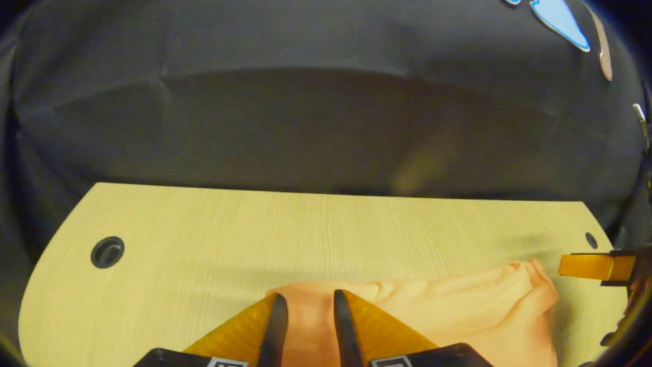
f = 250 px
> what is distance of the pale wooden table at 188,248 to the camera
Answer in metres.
0.261 meters.
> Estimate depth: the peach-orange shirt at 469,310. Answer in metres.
0.200 meters.
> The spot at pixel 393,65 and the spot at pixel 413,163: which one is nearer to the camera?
The spot at pixel 393,65.
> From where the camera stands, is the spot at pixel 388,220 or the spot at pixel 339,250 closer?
The spot at pixel 339,250.
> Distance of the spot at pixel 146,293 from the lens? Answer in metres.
0.193 meters.
